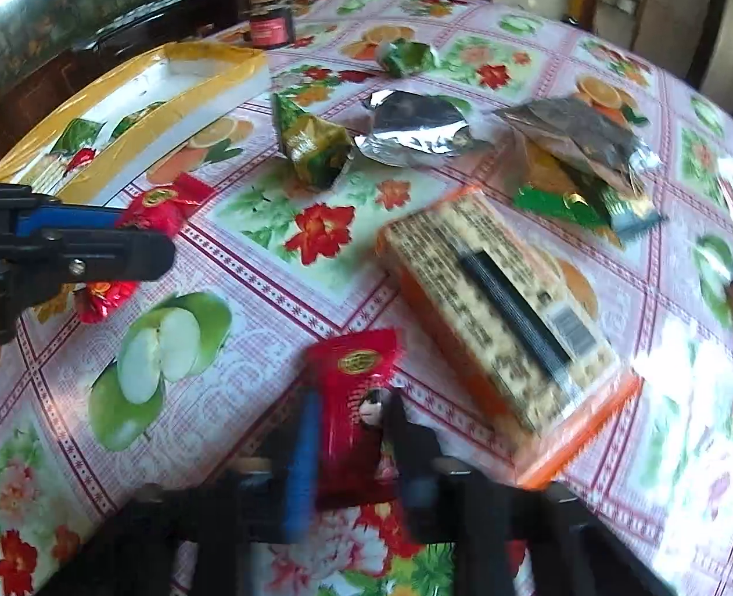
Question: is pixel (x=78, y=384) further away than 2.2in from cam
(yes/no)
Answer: Yes.

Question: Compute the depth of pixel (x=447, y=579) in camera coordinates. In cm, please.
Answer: Approximately 9.1cm.

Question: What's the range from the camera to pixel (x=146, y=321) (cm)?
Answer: Maybe 14.5cm.

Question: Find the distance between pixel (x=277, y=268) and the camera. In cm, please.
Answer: Approximately 16.1cm.

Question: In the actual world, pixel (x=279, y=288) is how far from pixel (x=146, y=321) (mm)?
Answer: Looks like 67mm.

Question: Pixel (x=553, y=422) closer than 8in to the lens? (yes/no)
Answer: Yes.

